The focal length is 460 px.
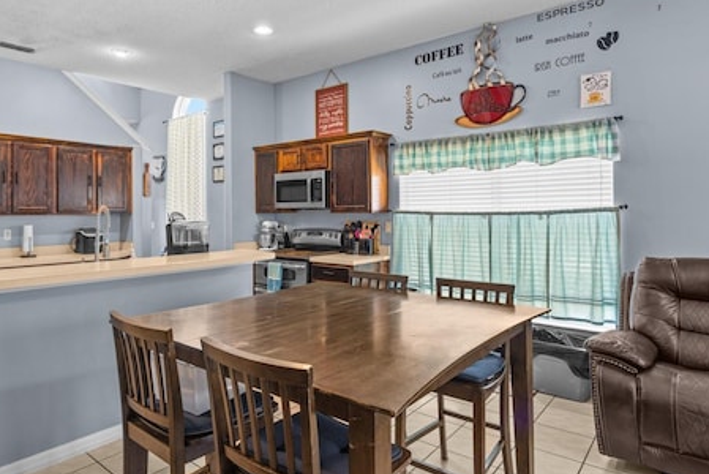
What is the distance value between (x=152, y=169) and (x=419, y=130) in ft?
15.8

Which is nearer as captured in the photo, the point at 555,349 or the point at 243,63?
the point at 555,349

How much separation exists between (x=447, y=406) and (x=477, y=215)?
5.50 ft

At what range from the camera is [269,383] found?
1244mm

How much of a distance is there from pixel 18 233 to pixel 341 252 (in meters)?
3.51

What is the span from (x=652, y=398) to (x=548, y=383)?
4.07ft

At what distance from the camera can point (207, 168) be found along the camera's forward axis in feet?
20.8

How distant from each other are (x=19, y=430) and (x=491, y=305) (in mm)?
2555

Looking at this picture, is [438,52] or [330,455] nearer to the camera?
[330,455]

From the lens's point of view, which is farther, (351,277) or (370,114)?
(370,114)

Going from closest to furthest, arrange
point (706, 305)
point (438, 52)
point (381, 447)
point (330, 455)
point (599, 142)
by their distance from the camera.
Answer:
point (381, 447)
point (330, 455)
point (706, 305)
point (599, 142)
point (438, 52)

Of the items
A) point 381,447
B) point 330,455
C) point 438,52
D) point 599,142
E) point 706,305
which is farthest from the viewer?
point 438,52

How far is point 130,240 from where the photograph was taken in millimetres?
5503

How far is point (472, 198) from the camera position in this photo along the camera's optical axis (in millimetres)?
4398

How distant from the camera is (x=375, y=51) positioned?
189 inches

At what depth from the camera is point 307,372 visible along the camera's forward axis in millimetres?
1148

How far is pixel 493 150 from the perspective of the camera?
4181 millimetres

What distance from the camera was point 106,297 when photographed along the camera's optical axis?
2.63 metres

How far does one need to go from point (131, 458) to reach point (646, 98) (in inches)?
155

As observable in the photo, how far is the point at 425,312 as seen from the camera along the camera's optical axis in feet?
7.54

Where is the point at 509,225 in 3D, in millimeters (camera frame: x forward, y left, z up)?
(4126, -1309, 107)

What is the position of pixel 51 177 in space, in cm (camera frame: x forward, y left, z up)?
(474, 329, 64)

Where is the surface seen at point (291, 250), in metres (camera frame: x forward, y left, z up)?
(5.42, 0.76, -0.15)
